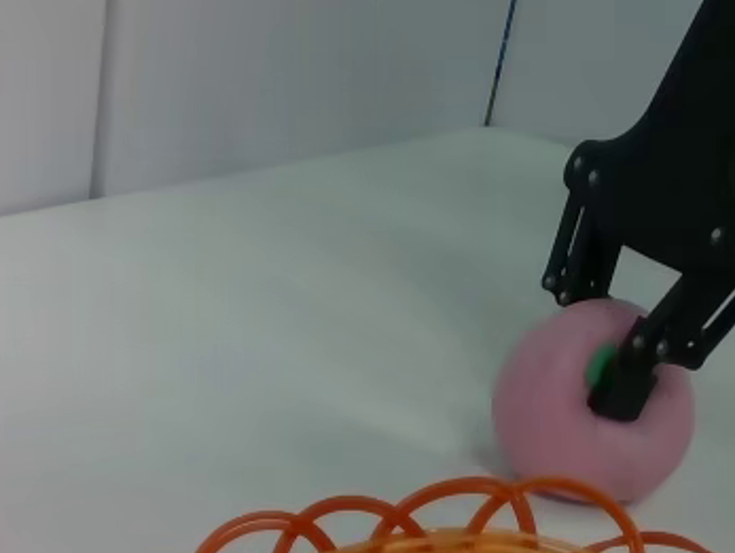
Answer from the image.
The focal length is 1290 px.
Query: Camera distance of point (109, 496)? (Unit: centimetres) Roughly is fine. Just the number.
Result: 37
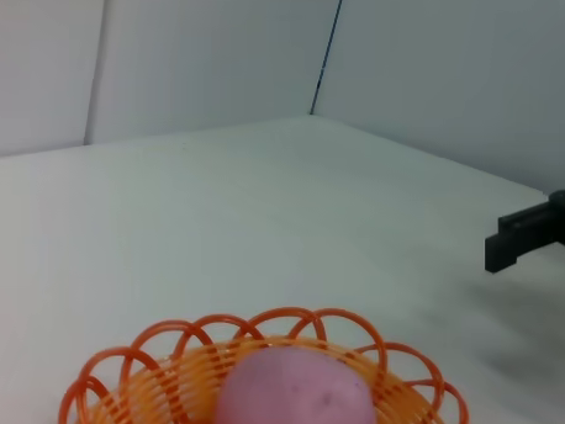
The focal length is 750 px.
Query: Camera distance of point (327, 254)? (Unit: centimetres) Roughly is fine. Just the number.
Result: 52
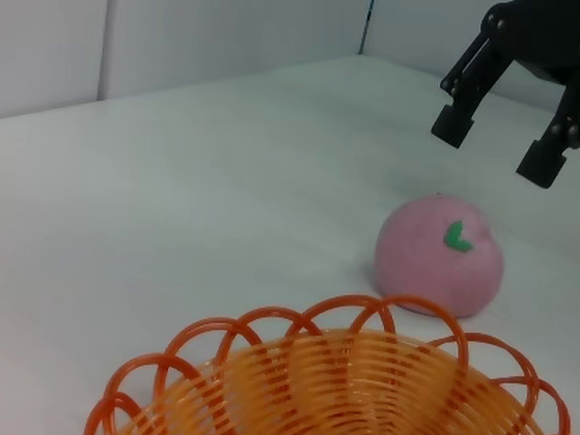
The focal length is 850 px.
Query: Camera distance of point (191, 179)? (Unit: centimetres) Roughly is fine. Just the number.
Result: 51
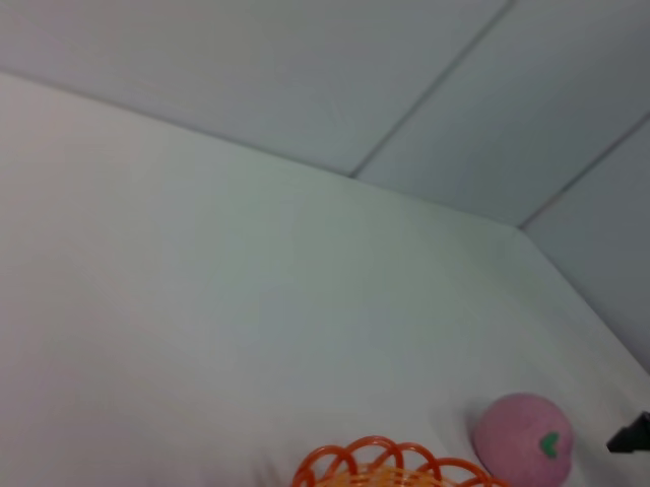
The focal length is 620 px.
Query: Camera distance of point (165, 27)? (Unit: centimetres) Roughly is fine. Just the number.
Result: 39
